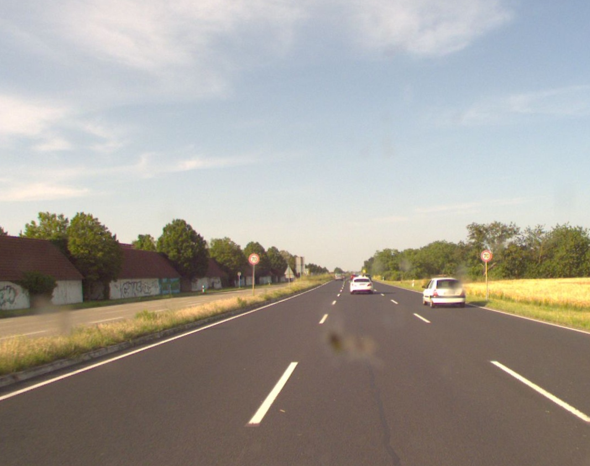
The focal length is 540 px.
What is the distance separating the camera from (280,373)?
27.7ft

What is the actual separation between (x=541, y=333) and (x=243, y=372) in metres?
8.28

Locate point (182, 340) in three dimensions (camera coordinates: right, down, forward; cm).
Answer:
(-270, 266, 1351)

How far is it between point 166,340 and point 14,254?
1676 inches

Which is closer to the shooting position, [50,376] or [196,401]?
[196,401]

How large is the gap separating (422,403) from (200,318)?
13.2 meters

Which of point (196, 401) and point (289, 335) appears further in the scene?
point (289, 335)

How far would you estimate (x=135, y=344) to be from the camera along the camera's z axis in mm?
12799

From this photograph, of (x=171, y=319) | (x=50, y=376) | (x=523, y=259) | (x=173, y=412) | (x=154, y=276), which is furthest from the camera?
(x=154, y=276)

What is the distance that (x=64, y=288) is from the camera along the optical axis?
5490cm

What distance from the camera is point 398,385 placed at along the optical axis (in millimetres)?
7142

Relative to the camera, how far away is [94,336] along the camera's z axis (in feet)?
37.5

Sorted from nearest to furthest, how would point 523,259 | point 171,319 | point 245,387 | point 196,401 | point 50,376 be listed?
point 196,401
point 245,387
point 50,376
point 171,319
point 523,259

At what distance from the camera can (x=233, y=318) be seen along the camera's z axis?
20.6m

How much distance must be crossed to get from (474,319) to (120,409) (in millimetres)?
14086

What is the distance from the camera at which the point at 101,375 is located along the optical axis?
351 inches

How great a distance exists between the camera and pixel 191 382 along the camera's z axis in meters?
7.92

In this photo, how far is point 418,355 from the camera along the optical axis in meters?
9.89

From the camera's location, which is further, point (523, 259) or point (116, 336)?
point (523, 259)

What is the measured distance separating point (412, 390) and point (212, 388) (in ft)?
9.17

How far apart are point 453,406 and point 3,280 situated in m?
47.0

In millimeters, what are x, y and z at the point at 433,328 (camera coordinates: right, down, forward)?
(4061, 2719, 14942)

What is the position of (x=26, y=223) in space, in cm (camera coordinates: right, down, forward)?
(-2834, -77, 6127)
